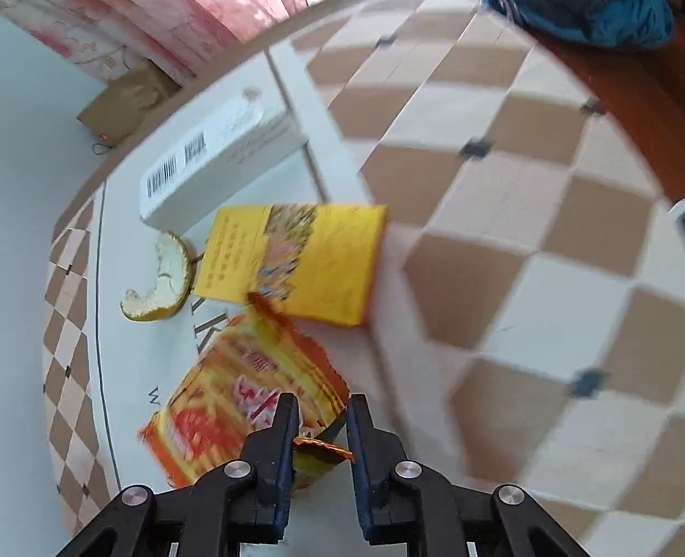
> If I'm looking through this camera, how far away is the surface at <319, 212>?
0.144 meters
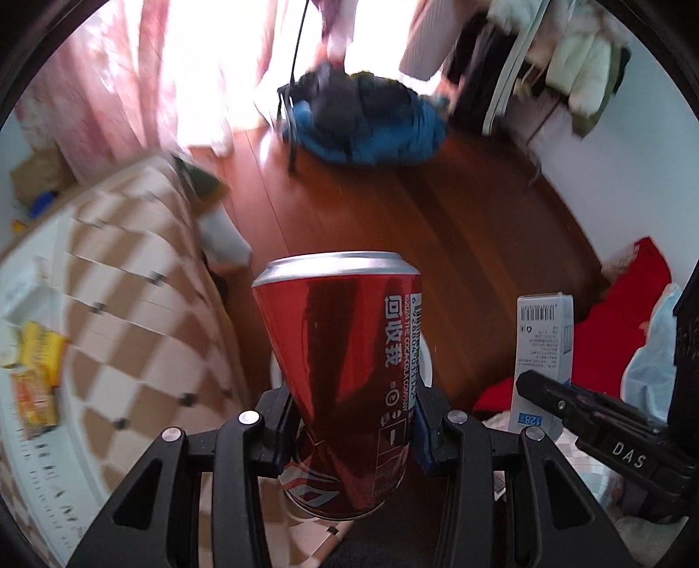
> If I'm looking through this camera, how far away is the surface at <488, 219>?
1.010 meters
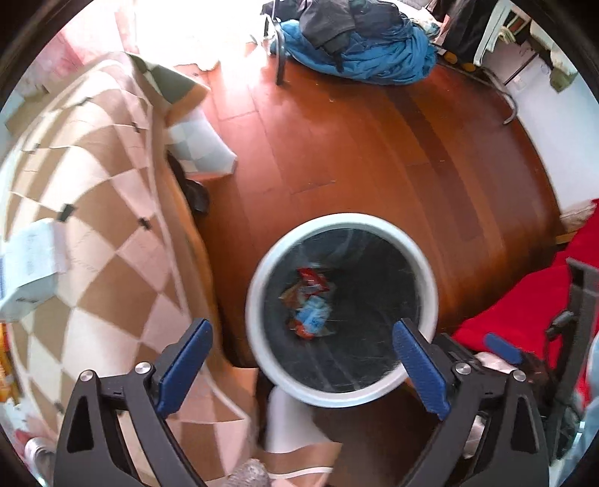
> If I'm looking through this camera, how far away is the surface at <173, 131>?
0.325 meters
